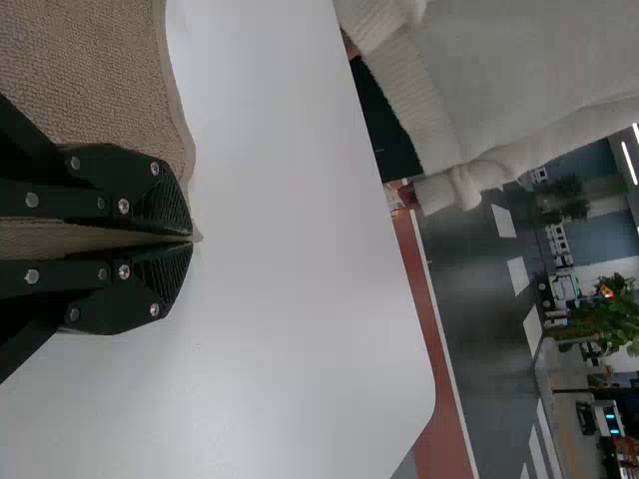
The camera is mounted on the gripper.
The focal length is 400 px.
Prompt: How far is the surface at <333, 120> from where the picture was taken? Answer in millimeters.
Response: approx. 402mm

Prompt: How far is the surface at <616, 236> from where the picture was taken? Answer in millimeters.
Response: approx. 11002mm

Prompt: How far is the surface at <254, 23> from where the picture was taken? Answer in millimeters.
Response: approx. 327mm

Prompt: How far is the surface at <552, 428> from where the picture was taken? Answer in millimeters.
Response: approx. 5453mm

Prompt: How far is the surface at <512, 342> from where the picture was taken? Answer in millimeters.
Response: approx. 4890mm

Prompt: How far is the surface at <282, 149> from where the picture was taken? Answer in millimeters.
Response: approx. 316mm

